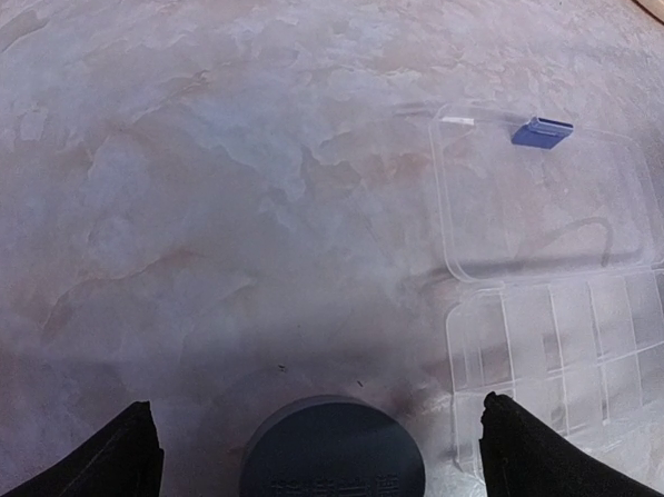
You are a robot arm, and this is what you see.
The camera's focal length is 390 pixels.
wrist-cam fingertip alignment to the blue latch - right by 103 mm / up by 58 mm
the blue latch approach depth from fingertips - 99 mm
